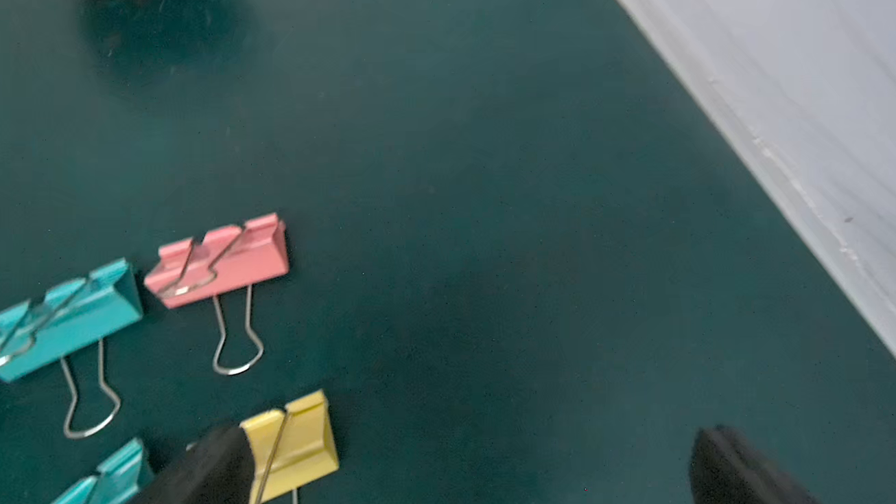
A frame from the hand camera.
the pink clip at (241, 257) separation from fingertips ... 15.5 cm
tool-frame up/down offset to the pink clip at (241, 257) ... Down: 3.1 cm
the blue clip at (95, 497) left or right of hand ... Left
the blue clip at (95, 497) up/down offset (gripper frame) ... Down: 8.2 cm
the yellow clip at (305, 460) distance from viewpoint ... 17.9 cm
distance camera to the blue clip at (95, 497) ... 17.0 cm
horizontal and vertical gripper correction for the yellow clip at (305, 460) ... Left: 6.0 cm, down: 7.8 cm
